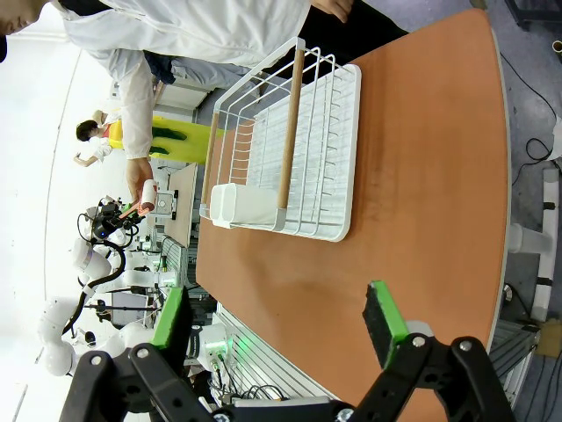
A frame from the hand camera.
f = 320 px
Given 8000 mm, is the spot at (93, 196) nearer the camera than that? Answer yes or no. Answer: yes
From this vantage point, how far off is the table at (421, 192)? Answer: roughly 397 mm
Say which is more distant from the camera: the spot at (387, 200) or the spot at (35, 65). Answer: the spot at (35, 65)
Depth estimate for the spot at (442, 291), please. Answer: roughly 350 mm
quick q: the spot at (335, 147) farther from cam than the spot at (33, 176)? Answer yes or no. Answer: no
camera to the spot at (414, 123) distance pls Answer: roughly 414 mm
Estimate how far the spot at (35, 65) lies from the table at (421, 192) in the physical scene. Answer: roughly 4826 mm
